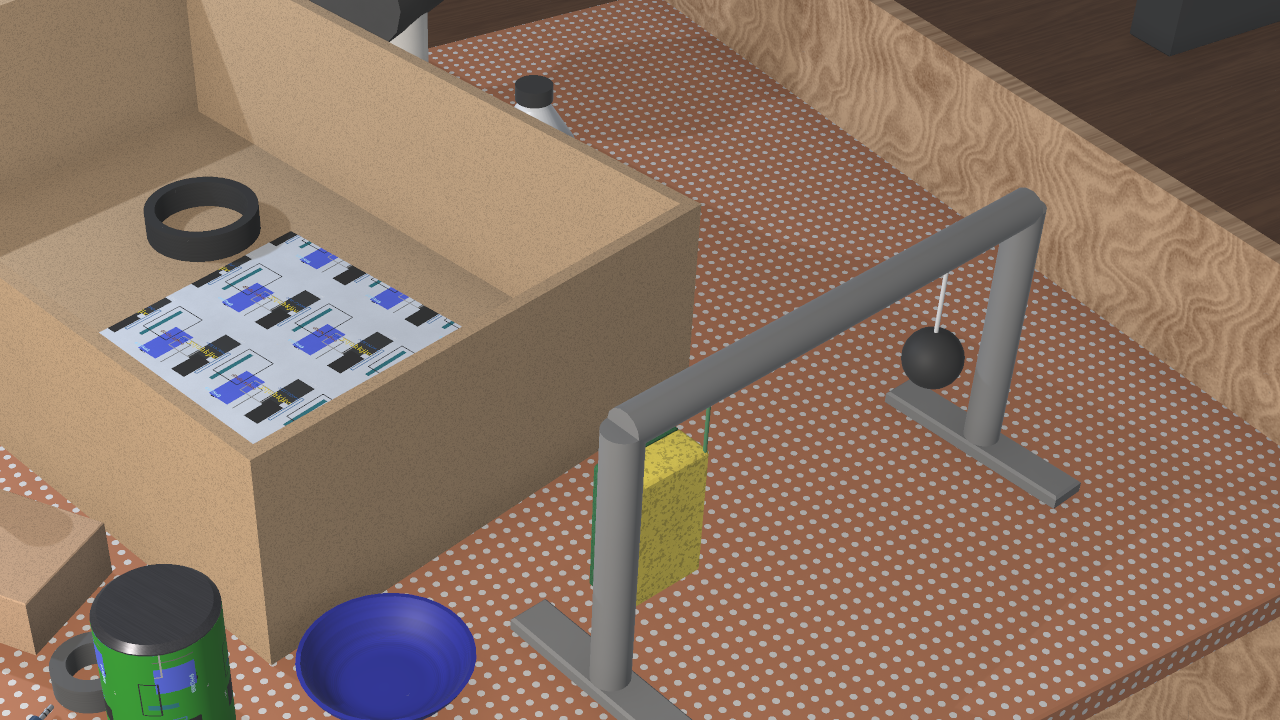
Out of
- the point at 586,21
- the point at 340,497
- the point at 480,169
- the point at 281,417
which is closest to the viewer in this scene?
the point at 340,497

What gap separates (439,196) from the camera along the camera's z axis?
5.035 ft

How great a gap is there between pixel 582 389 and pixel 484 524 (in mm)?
117

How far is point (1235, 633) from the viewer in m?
1.289

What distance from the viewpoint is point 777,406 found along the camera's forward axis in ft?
4.700

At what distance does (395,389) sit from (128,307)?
0.413m

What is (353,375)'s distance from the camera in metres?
1.434

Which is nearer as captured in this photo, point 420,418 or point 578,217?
point 420,418

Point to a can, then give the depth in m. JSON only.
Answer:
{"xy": [162, 646], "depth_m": 1.059}

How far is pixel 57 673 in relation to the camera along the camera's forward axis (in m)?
1.160

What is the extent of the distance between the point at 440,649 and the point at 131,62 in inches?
27.95

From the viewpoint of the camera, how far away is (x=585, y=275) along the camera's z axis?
1270mm

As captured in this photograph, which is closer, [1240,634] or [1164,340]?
[1240,634]

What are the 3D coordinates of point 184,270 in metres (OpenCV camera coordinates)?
(-0.370, -0.073, 1.535)

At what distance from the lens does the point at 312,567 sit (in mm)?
1186

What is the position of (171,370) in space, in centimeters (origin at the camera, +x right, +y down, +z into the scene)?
(-35.4, 0.8, 142.9)

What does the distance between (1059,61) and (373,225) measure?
1.886 metres

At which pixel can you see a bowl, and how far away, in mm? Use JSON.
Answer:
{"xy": [385, 658], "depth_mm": 1202}

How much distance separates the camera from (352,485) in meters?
1.179
